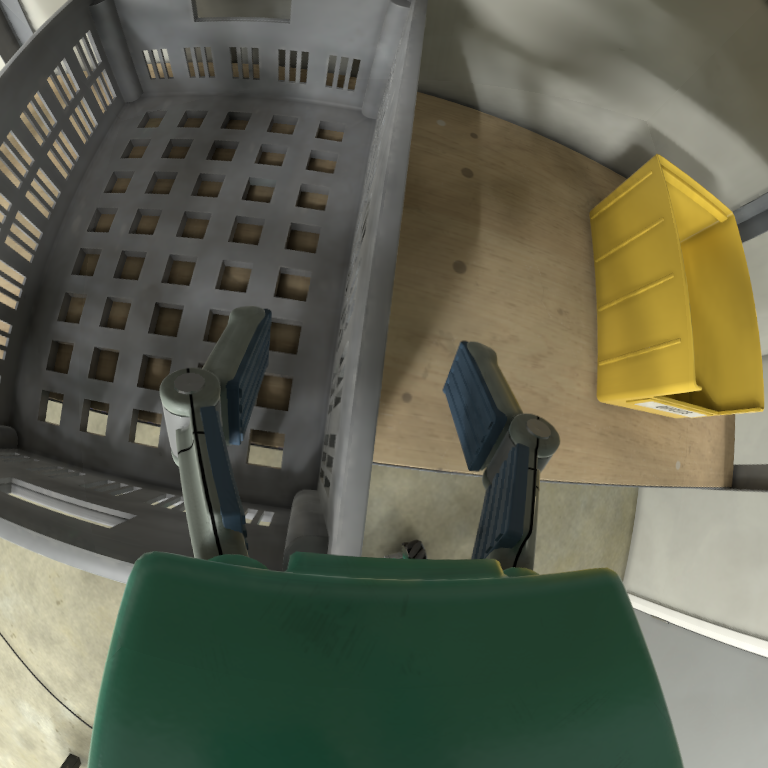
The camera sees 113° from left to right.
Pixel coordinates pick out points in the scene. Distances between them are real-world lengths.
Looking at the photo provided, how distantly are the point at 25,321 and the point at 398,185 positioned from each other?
32.8 cm

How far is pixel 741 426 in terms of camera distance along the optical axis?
0.90 meters

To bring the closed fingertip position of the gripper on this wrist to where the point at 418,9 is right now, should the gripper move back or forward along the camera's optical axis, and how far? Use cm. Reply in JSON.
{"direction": "forward", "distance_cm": 4.5}

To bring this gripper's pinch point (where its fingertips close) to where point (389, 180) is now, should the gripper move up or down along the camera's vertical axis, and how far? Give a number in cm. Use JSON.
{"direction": "up", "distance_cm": 7.7}

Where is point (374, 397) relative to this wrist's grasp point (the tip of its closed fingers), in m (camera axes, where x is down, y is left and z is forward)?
(0.010, -0.004, 0.003)

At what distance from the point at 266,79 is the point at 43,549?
0.41 metres

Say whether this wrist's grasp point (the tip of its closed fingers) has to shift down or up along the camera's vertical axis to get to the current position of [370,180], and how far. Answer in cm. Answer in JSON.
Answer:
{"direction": "up", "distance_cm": 12.4}

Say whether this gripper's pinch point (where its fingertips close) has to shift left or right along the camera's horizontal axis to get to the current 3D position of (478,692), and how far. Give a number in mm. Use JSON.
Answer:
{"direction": "right", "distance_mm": 17}

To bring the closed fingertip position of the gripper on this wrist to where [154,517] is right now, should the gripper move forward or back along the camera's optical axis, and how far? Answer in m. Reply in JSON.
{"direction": "forward", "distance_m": 0.039}

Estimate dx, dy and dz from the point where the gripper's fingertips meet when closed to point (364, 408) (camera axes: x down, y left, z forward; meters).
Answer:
(0.014, 0.000, 0.002)

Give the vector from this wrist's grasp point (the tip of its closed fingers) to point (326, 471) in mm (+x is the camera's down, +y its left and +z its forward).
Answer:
(51, 23, 70)

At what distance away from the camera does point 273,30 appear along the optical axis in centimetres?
22.9

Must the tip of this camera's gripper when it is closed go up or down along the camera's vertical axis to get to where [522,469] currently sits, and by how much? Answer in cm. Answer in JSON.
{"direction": "down", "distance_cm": 2.6}

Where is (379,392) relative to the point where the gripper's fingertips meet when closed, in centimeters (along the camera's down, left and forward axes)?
(0.9, -0.5, 0.4)

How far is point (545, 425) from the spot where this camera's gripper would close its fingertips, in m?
0.06

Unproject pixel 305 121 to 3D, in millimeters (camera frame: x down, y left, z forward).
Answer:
(-257, 77, 315)

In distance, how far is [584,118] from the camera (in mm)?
350

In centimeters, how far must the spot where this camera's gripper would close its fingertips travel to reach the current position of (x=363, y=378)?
0.5

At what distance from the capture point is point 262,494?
0.868 ft

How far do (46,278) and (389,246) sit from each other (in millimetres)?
324
